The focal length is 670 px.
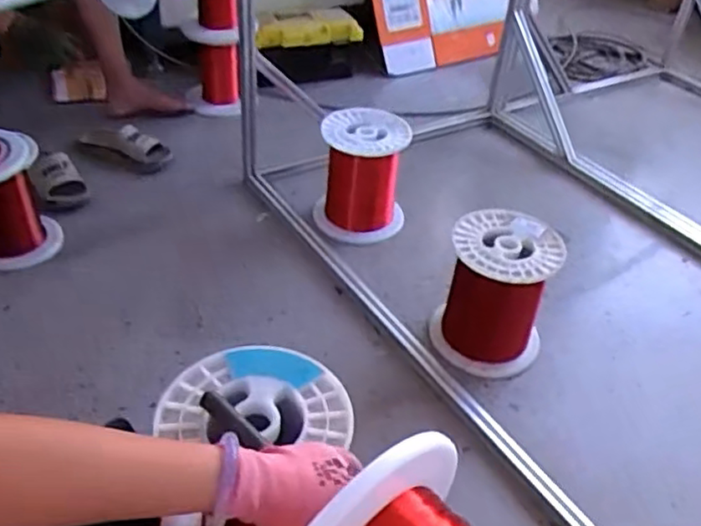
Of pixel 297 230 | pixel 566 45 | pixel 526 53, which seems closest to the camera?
pixel 297 230

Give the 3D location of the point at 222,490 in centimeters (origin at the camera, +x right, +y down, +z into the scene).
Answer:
(-8.8, 15.6, 46.0)

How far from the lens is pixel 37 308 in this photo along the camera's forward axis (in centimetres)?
132.5

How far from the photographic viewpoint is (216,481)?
0.459m

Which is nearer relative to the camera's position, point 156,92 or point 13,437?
point 13,437

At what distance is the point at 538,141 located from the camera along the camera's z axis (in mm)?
1870

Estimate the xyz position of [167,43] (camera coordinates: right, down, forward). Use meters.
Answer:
(-0.544, -0.654, 2.002)

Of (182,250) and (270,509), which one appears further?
(182,250)

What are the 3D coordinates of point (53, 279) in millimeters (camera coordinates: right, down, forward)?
(-615, 34, 1391)

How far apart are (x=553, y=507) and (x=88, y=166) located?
1.318 metres

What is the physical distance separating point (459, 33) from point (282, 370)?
1.974 meters

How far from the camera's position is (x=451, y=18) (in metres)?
2.325

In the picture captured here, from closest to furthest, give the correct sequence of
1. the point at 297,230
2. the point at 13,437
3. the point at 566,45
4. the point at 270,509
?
the point at 13,437
the point at 270,509
the point at 297,230
the point at 566,45

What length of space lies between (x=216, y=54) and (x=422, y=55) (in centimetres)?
70.3

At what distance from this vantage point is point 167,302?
1.374 metres

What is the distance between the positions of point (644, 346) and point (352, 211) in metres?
0.659

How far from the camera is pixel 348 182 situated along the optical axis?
143.6 cm

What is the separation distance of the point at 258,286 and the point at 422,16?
1.225 meters

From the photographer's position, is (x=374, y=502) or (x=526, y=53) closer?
(x=374, y=502)

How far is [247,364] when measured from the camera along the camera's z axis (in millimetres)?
639

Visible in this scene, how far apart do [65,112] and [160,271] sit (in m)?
0.824

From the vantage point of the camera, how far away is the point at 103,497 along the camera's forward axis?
432 millimetres

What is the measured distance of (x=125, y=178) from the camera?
166.6 cm
